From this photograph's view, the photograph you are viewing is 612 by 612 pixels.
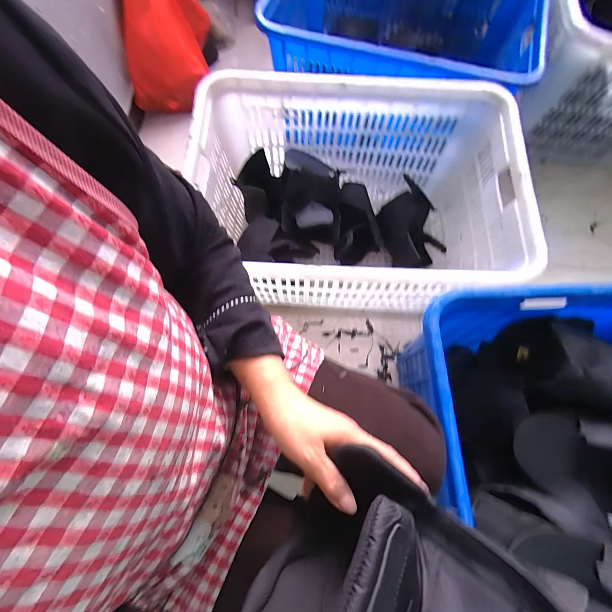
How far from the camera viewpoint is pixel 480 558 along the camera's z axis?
236 millimetres

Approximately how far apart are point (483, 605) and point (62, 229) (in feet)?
1.255

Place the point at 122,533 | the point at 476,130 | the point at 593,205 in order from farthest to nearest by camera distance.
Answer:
the point at 593,205 > the point at 476,130 > the point at 122,533

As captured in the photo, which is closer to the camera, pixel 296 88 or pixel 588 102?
pixel 296 88

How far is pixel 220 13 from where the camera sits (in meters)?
1.223

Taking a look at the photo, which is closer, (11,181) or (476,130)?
(11,181)

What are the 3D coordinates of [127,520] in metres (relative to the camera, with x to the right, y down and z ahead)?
(-0.114, 0.138, 0.185)

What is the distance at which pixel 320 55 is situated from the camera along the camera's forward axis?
0.809m

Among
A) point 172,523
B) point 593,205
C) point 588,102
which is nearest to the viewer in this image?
point 172,523

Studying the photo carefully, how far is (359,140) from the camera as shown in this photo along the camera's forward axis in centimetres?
88.8

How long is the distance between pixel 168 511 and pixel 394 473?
188 millimetres

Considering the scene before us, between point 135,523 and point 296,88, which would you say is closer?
point 135,523

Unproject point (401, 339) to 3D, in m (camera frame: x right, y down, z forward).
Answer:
(0.303, 0.108, 0.954)

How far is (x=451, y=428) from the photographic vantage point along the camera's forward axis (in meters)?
0.485

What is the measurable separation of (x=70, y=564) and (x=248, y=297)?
0.790 ft

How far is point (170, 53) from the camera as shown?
1032 mm

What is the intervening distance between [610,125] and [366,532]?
4.861 ft

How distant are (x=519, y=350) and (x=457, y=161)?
22.54 inches

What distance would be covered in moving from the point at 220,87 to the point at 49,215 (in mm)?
781

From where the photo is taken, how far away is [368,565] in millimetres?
165

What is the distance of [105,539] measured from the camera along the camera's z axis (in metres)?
0.175

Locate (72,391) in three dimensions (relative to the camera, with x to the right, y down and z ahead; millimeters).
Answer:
(-118, 44, 149)

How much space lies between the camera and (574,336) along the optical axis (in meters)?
0.627
